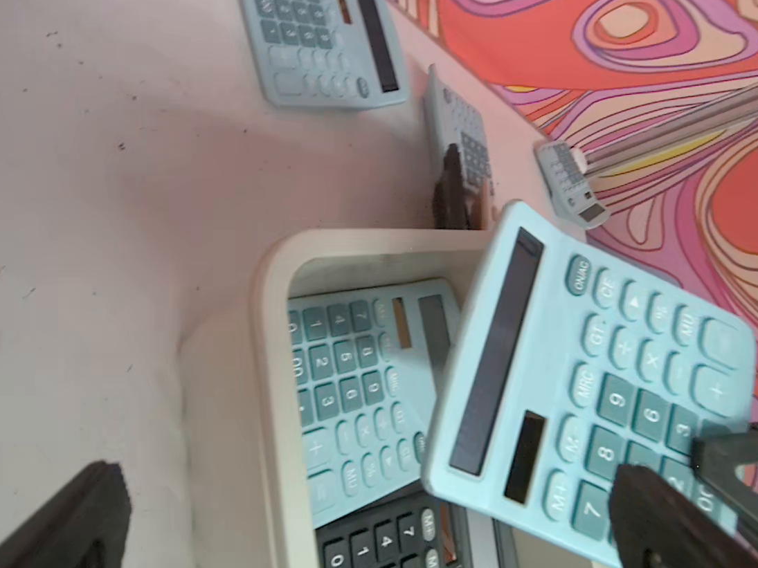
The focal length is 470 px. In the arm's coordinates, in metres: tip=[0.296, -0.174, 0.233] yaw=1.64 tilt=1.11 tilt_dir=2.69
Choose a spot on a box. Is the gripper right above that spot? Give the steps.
Box: at (276, 432)
Spot straight below the gripper: (87, 470)
Gap right in the picture ≈ 0.021 m
Gap up in the picture ≈ 0.014 m
Picture right, in the arm's axes = (cos(yaw), sin(yaw)) = (cos(1.64), sin(1.64)) = (-0.069, 0.998)
Picture up, in the arm's axes = (-sin(yaw), cos(yaw)) = (-0.998, -0.069)
Move = gap right × picture right + gap up × picture up = 0.021 × (-0.069, 0.998) + 0.014 × (-0.998, -0.069) = (-0.015, 0.020) m
Target = tip + move = (0.296, -0.174) + (-0.015, 0.020) = (0.281, -0.154) m
Distance to move = √((-0.015)² + 0.020²) = 0.025 m
Lined up (within 0.02 m)? 0.025 ≥ 0.02, so no
